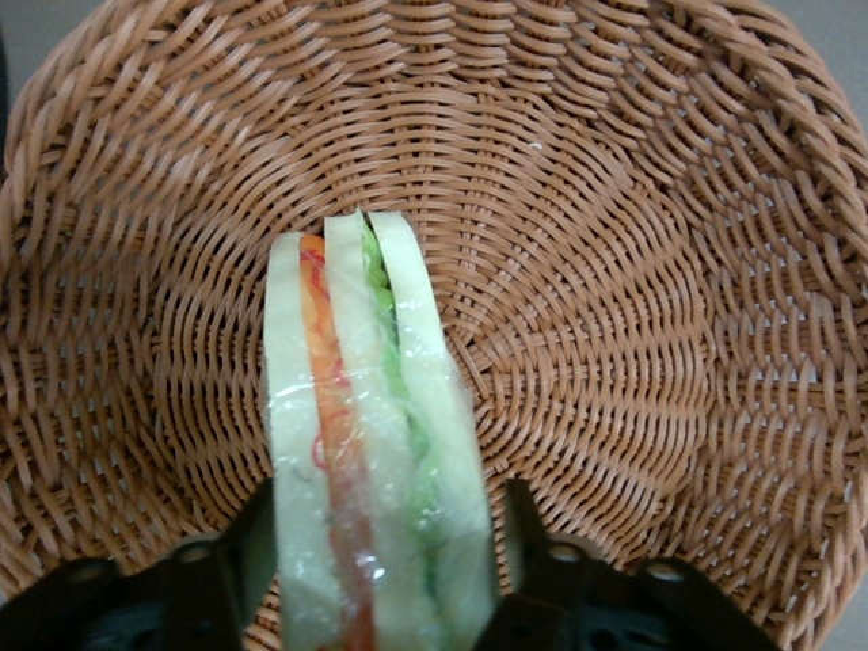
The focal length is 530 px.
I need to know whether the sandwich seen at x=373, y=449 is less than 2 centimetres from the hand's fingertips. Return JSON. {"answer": false}
